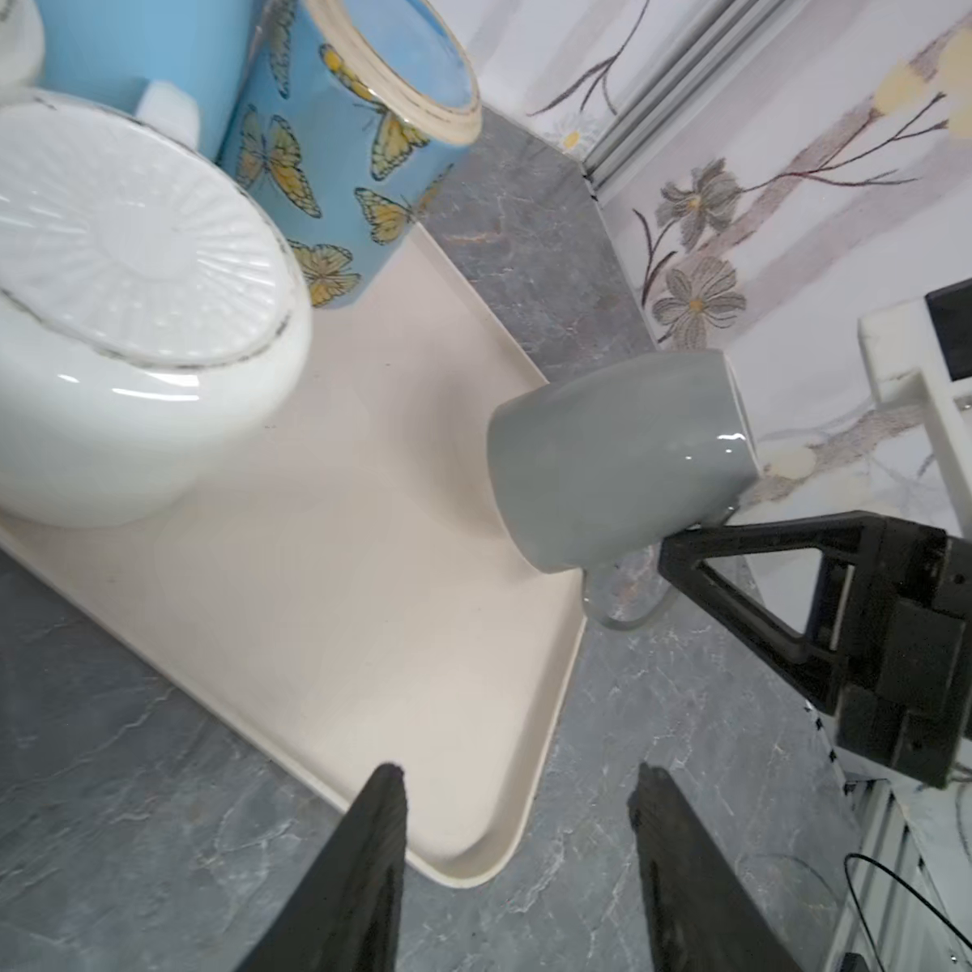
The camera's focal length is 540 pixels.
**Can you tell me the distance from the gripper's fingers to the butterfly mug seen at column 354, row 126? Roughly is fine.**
21 cm.

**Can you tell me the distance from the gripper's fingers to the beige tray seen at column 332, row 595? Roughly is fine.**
15 cm.

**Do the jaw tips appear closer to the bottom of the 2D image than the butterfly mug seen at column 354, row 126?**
Yes.

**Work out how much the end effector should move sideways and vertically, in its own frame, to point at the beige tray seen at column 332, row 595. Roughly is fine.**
8 cm left / 5 cm down.

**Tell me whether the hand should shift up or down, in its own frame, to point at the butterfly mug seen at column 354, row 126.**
Up.

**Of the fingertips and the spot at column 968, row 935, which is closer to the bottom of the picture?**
The spot at column 968, row 935.

